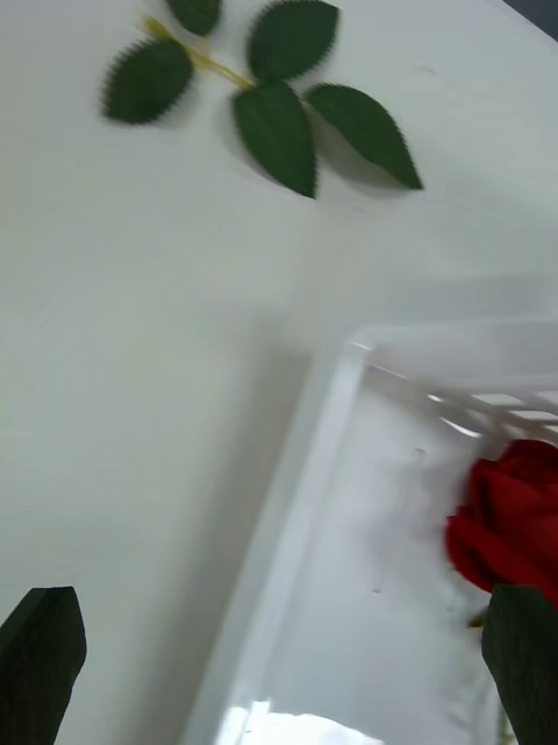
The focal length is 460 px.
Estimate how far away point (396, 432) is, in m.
0.229
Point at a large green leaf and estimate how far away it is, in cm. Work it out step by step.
Pixel: (363, 122)
Opposite edges: (324, 84), (419, 177)
Apparent size = sqrt((419 - 324)**2 + (177 - 84)**2) = 133 px
Physical size ~ 6.5 cm
Distance from the camera = focal length * physical size / apparent size = 460 * 6.5 / 133 = 22.5 cm
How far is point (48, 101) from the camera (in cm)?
19.0
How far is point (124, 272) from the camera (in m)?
0.199
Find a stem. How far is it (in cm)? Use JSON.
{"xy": [154, 27], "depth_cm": 20.0}
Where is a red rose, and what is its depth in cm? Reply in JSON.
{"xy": [508, 518], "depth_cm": 19.9}
